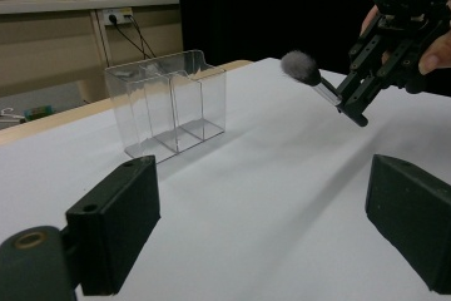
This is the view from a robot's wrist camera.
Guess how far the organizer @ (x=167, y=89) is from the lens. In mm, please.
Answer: 282 millimeters
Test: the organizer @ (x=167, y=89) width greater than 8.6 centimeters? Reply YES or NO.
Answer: YES
